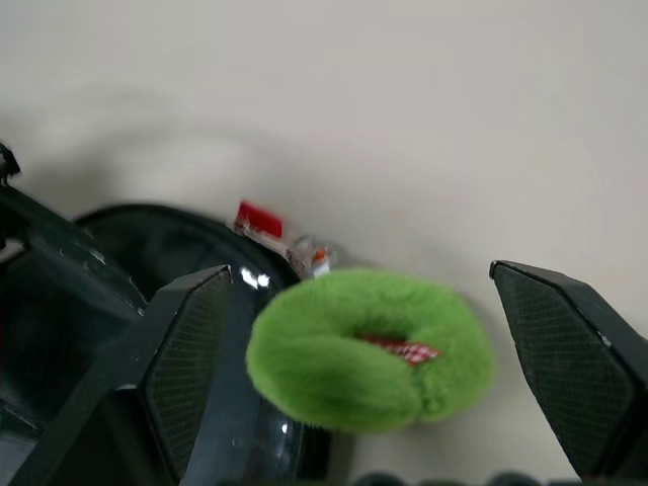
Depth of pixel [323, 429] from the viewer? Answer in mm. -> About 135 mm.
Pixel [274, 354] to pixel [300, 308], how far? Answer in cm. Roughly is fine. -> Close to 2 cm.
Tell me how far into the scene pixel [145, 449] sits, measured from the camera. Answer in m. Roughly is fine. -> Pixel [145, 449] sits about 0.06 m away.
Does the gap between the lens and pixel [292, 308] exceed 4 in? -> Yes
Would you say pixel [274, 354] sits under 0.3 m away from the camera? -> Yes
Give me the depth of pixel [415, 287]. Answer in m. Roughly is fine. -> Somewhere near 0.14 m.
